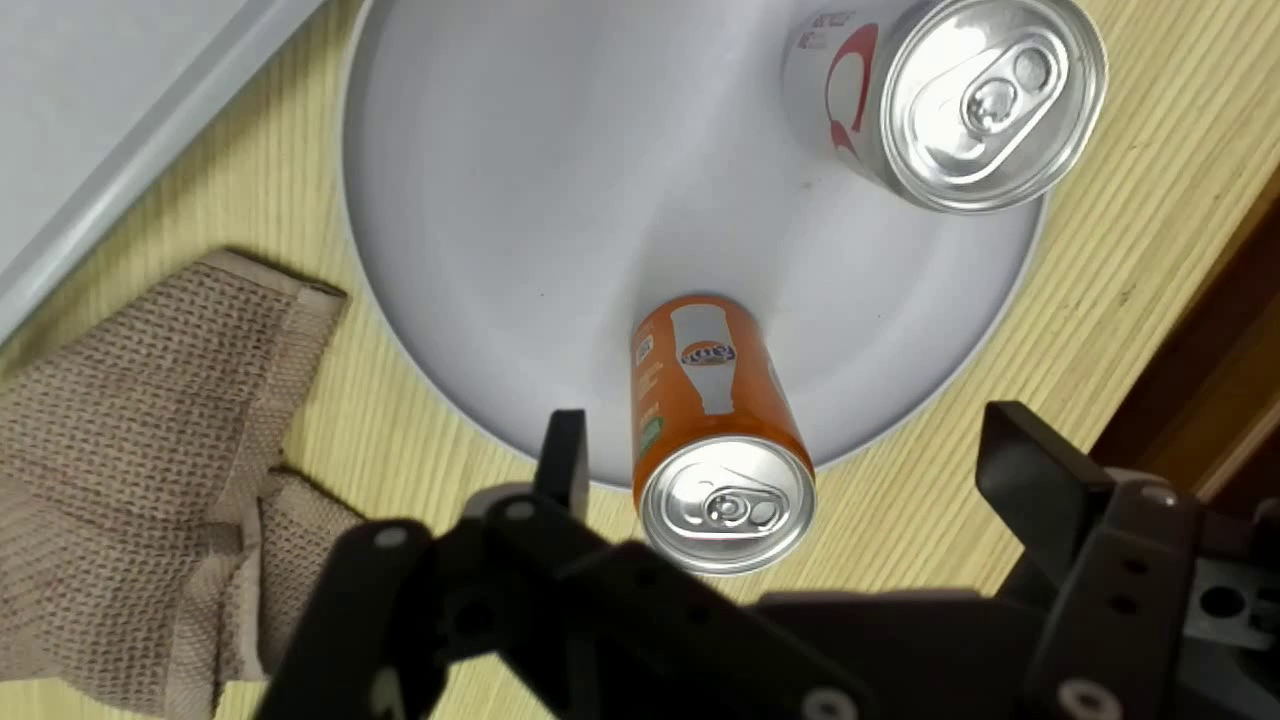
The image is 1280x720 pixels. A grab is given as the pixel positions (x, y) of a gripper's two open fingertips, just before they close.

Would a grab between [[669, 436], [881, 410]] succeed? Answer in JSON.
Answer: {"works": false, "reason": "finger_hits_object"}

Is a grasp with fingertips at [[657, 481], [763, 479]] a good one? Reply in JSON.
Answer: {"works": false, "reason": "too_narrow"}

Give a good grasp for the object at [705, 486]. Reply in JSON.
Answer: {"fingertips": [[603, 474], [824, 414]]}

